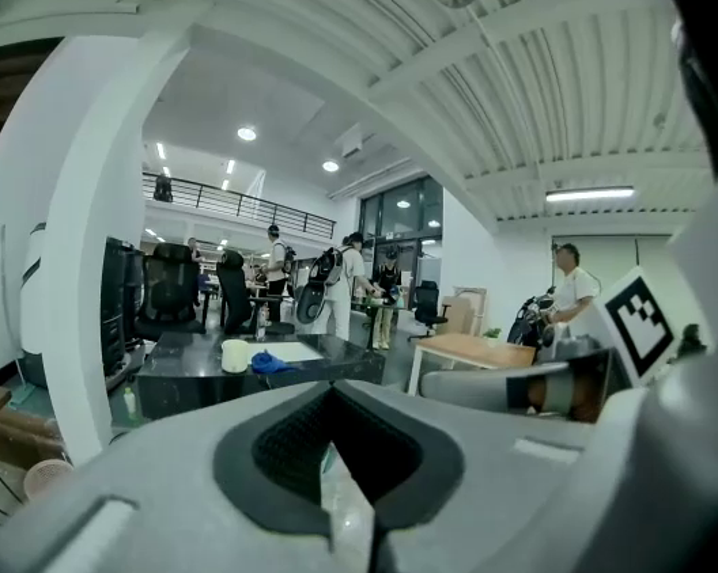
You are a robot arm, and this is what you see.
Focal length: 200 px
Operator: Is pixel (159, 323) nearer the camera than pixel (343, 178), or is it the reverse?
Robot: pixel (159, 323)
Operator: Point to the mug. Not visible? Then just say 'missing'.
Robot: (234, 355)
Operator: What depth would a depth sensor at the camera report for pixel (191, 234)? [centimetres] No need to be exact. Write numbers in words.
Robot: four hundred sixty centimetres
